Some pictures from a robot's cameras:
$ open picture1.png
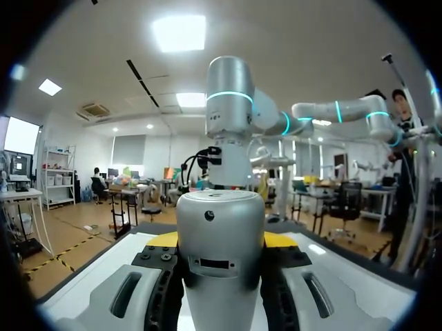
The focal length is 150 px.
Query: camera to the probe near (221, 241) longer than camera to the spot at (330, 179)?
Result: No.
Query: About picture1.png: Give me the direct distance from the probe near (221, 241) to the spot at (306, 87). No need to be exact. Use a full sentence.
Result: The distance of the probe near (221, 241) from the spot at (306, 87) is about 3.1 meters.
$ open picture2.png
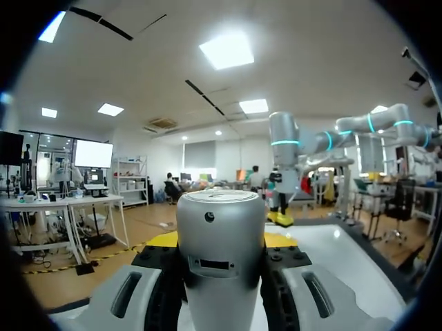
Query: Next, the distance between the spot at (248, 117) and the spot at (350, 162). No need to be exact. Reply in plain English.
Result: Straight-line distance, the spot at (248, 117) to the spot at (350, 162): 3.0 meters.
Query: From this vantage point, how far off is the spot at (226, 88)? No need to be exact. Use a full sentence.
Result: The distance from the camera to the spot at (226, 88) is 2.5 meters.
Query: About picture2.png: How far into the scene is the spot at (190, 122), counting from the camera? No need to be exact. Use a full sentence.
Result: From the lens, the spot at (190, 122) is about 4.2 meters away.
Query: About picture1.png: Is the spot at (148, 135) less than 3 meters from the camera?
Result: No.
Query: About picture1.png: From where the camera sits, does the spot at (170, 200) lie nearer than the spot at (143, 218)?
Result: No.
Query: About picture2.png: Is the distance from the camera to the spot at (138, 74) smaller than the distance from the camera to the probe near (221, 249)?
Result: No.
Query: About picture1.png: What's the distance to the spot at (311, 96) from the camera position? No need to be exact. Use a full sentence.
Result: The depth of the spot at (311, 96) is 2.4 meters.
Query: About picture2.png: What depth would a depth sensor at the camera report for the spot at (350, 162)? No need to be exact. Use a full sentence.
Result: The spot at (350, 162) sits 1.5 meters from the camera.
